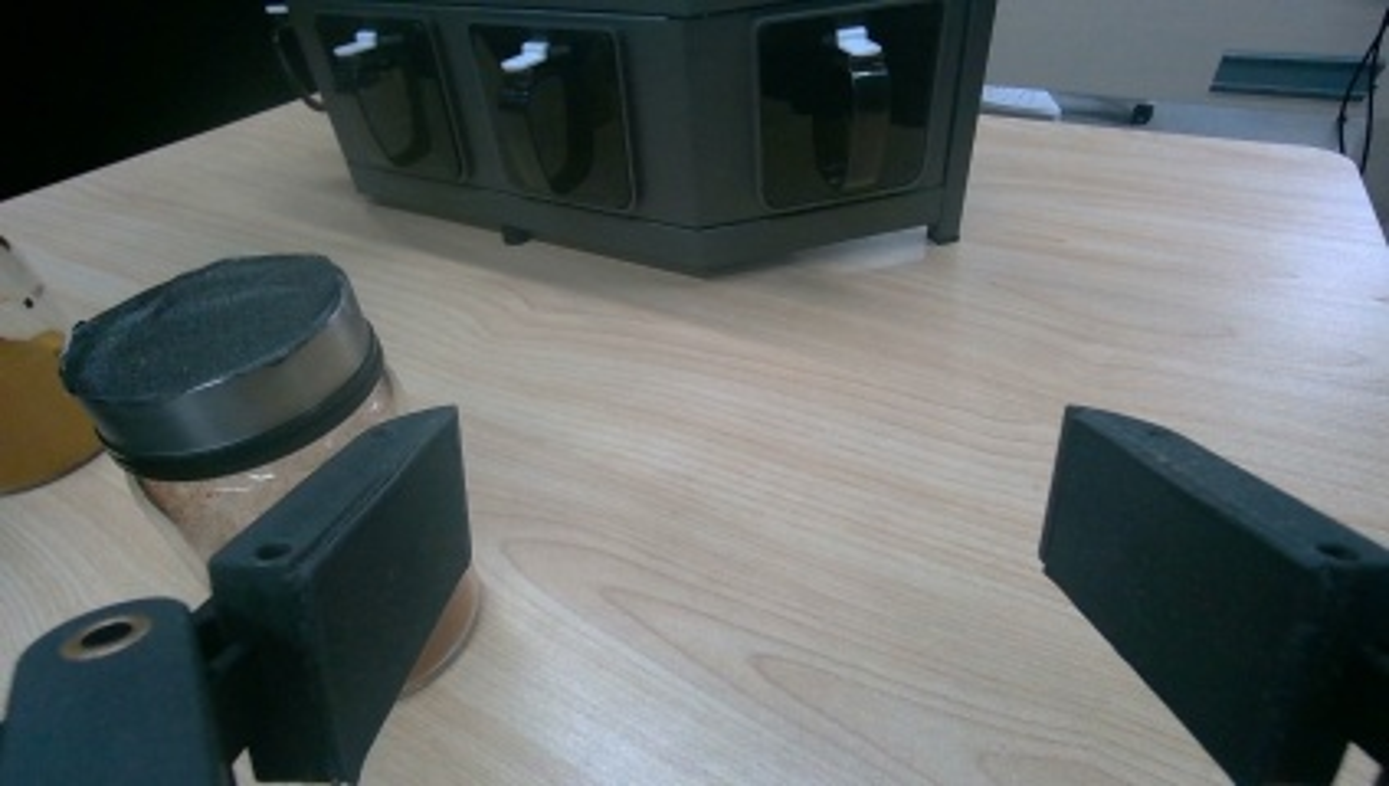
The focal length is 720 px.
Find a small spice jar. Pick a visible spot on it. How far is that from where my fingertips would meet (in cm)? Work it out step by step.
Where the fingertips would meet: pixel (750, 435), depth ≈ 11.2 cm
Small spice jar: pixel (227, 378), depth ≈ 12.6 cm
Forward = object depth - fingertip depth = 12.6 - 11.2 = 1.4 cm
Right of the fingertips ≈ -9.2 cm
Down from the fingertips ≈ -0.9 cm
Straight-line distance = √(forward² + right² + down²) = √(1.4² + (-9.2)² + (-0.9)²) = 9.3 cm
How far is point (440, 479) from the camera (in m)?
0.089
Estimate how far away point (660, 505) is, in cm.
23.0
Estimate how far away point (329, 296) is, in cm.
14.2
